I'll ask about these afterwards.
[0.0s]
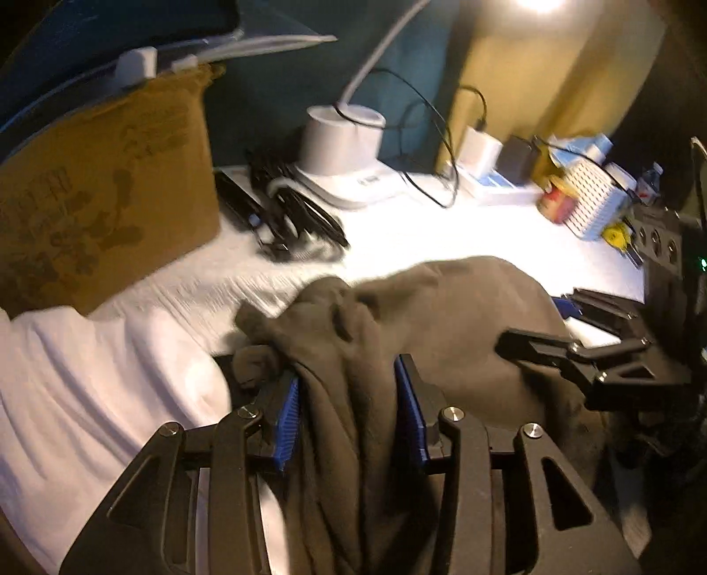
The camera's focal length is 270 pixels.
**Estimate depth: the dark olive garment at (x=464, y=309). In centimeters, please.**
approximately 15.3 centimetres

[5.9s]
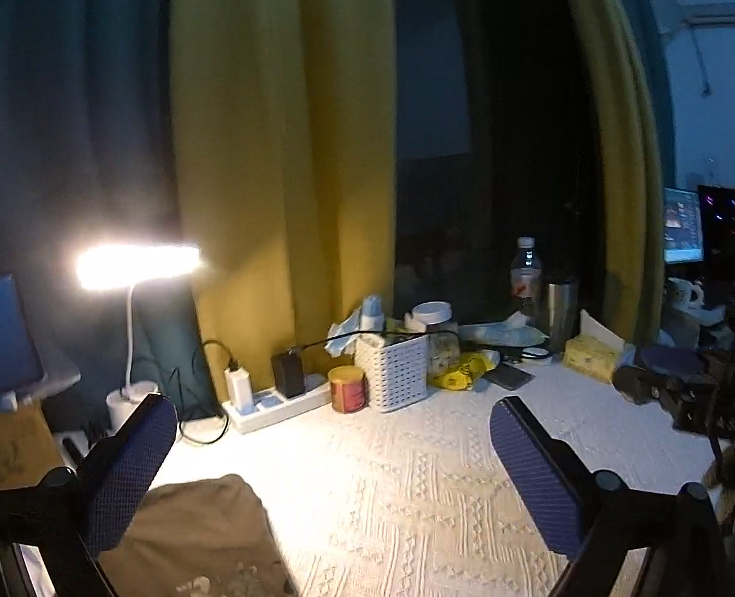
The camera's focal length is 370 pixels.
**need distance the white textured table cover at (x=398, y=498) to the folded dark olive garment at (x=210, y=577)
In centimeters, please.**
approximately 22.6 centimetres

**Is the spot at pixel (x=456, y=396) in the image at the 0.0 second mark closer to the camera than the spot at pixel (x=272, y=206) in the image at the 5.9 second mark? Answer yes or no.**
yes

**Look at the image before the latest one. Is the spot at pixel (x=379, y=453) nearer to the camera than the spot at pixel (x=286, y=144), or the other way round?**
the spot at pixel (x=379, y=453)

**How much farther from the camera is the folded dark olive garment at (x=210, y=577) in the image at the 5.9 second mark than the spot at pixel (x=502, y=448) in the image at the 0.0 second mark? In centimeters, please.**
19.2 centimetres

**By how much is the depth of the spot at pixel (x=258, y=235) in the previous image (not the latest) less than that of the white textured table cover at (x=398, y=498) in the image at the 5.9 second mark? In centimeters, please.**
19.4 centimetres

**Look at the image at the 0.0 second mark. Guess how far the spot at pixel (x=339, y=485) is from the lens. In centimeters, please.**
approximately 8.2 centimetres

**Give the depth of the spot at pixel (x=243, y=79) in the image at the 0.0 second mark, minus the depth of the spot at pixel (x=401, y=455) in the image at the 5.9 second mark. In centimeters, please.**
-29.4 centimetres

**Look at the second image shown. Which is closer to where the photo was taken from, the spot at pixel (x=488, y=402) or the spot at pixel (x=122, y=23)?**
the spot at pixel (x=122, y=23)

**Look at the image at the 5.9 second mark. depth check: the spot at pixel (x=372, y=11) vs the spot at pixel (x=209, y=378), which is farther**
the spot at pixel (x=209, y=378)

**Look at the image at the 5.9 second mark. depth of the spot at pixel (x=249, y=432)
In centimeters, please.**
approximately 52.1 centimetres

